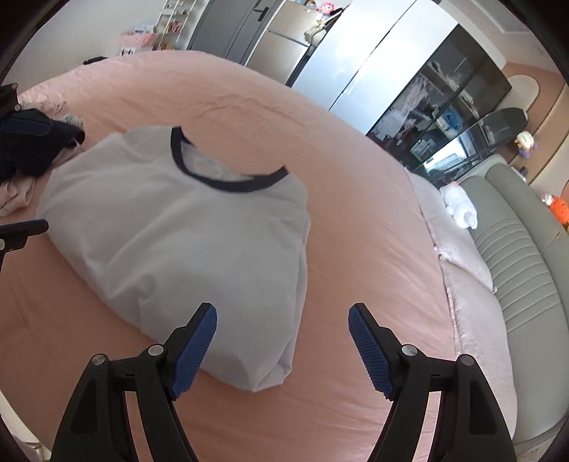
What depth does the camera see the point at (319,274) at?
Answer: I'd say 11.6 inches.
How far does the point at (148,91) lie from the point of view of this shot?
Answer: It's about 14.3 inches away.
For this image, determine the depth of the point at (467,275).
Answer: Roughly 21.0 inches from the viewpoint.
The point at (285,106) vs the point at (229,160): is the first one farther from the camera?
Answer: Yes.
